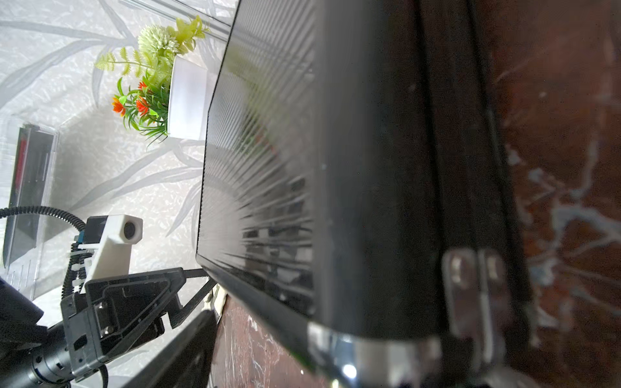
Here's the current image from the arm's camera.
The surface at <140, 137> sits 52.3 cm from the camera.
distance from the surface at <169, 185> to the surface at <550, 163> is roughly 64.6 cm
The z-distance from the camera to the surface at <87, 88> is 47.1 cm.
